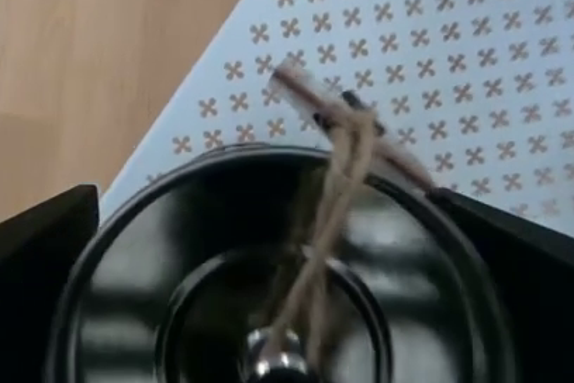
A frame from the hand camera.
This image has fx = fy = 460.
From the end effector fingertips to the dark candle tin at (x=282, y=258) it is 0.9in.
